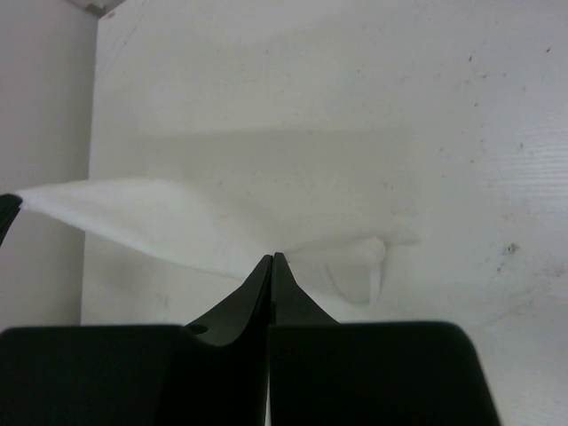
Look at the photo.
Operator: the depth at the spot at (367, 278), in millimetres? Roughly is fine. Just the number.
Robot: 335
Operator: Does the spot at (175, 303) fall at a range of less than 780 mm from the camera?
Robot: yes
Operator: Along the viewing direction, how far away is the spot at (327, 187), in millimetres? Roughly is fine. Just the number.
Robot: 366
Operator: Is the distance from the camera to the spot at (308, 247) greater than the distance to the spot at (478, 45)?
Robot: yes
